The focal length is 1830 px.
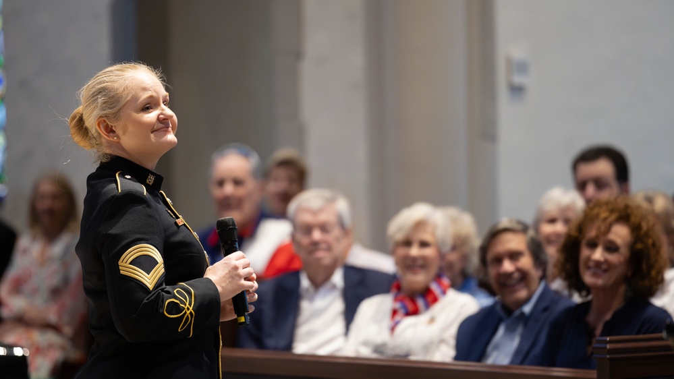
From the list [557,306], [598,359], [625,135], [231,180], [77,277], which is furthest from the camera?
[625,135]

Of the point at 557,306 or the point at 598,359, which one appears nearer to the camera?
the point at 598,359

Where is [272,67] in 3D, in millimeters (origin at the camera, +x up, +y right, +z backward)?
(1203, -640, -18062)

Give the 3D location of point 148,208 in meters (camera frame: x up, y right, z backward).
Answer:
(-0.05, -0.47, -4.61)

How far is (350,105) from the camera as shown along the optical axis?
16.4m

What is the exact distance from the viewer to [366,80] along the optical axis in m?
16.4

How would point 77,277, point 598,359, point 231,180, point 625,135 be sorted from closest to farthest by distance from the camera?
1. point 598,359
2. point 231,180
3. point 77,277
4. point 625,135

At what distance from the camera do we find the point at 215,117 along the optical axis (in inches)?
740

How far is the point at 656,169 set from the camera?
18062mm

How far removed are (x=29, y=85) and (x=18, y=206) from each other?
4.07 ft

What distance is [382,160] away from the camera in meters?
16.3

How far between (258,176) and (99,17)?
6.05 meters

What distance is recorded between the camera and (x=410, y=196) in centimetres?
1582

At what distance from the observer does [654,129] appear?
18.2m

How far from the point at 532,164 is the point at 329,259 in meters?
7.64

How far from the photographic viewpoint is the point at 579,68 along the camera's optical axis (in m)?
18.0

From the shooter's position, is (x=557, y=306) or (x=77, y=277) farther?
(x=77, y=277)

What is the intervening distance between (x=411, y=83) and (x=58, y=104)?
4265 mm

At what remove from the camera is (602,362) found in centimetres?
619

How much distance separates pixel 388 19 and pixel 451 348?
7.35 metres

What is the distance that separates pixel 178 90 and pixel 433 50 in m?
3.91

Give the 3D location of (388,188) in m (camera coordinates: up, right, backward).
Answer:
(0.01, 0.45, -16.16)

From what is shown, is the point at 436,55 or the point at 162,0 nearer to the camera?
the point at 436,55
